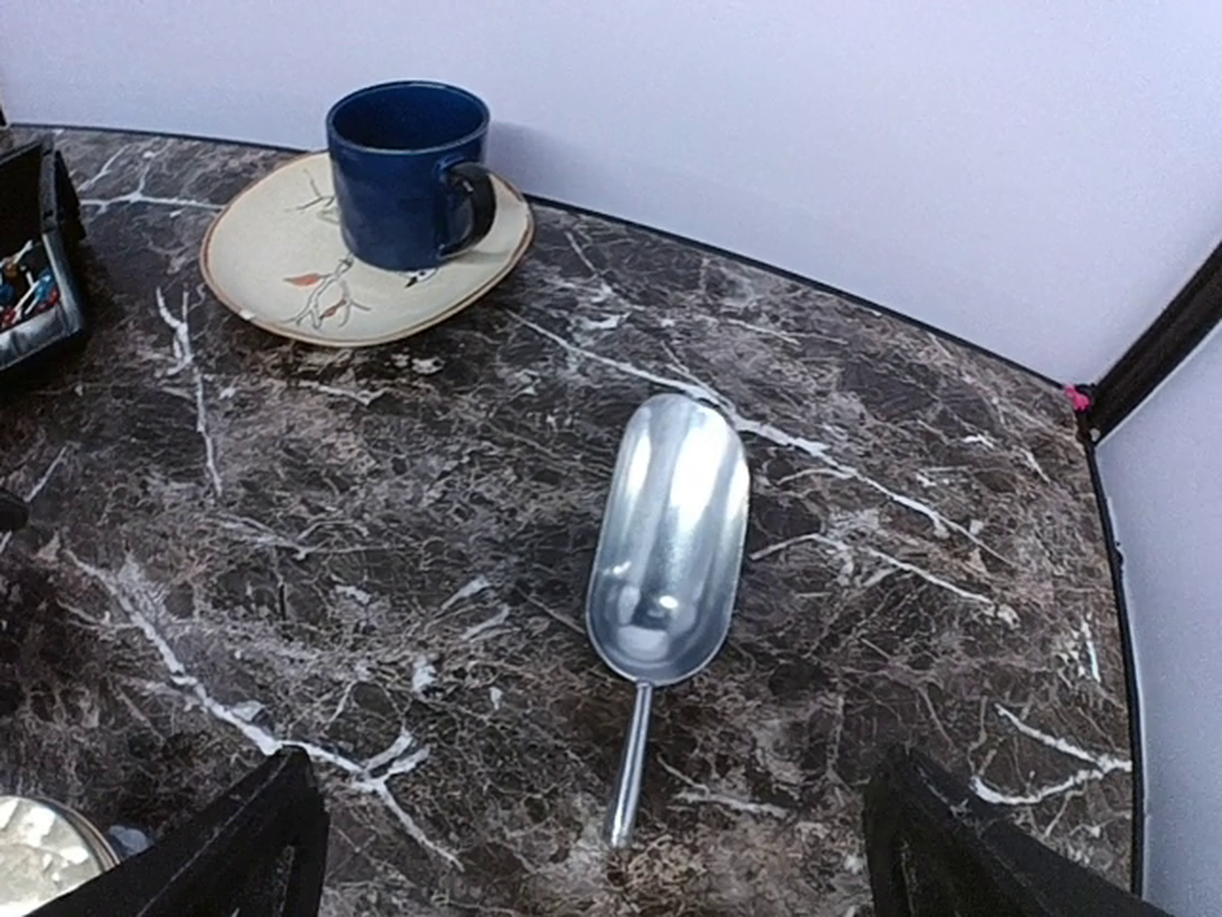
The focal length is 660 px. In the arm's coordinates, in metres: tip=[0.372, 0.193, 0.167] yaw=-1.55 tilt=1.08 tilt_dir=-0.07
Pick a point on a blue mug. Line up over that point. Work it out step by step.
Blue mug: pixel (405, 201)
Where the gripper would land: (525, 837)
Gap right in the picture ≈ -0.084 m
Gap up in the picture ≈ 0.279 m
Picture right, in the arm's axes = (cos(yaw), sin(yaw)) = (cos(-1.55), sin(-1.55)) = (0.021, -1.000)
Picture up, in the arm's axes = (-sin(yaw), cos(yaw)) = (1.000, 0.021)
Move = gap right × picture right + gap up × picture up = -0.084 × (0.021, -1.000) + 0.279 × (1.000, 0.021) = (0.277, 0.090) m
New position = tip + move = (0.372, 0.193) + (0.277, 0.090) = (0.649, 0.283) m
Distance to move = √(0.277² + 0.090²) = 0.291 m
Lined up already (within 0.02 m)? 0.291 ≥ 0.02, so no
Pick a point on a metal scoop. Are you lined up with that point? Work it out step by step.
Metal scoop: pixel (663, 581)
Where the gripper would land: (525, 837)
Gap right in the picture ≈ 0.045 m
Gap up in the picture ≈ 0.092 m
Picture right, in the arm's axes = (cos(yaw), sin(yaw)) = (cos(-1.55), sin(-1.55)) = (0.021, -1.000)
Picture up, in the arm's axes = (-sin(yaw), cos(yaw)) = (1.000, 0.021)
Move = gap right × picture right + gap up × picture up = 0.045 × (0.021, -1.000) + 0.092 × (1.000, 0.021) = (0.093, -0.043) m
New position = tip + move = (0.372, 0.193) + (0.093, -0.043) = (0.465, 0.150) m
Distance to move = √(0.093² + (-0.043)²) = 0.102 m
Lined up (within 0.02 m)? 0.102 ≥ 0.02, so no
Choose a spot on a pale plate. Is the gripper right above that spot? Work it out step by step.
Pale plate: pixel (277, 262)
Where the gripper would land: (525, 837)
Gap right in the picture ≈ -0.170 m
Gap up in the picture ≈ 0.290 m
Picture right, in the arm's axes = (cos(yaw), sin(yaw)) = (cos(-1.55), sin(-1.55)) = (0.021, -1.000)
Picture up, in the arm's axes = (-sin(yaw), cos(yaw)) = (1.000, 0.021)
Move = gap right × picture right + gap up × picture up = -0.170 × (0.021, -1.000) + 0.290 × (1.000, 0.021) = (0.286, 0.176) m
New position = tip + move = (0.372, 0.193) + (0.286, 0.176) = (0.658, 0.369) m
Distance to move = √(0.286² + 0.176²) = 0.336 m
Lined up (within 0.02 m)? 0.336 ≥ 0.02, so no
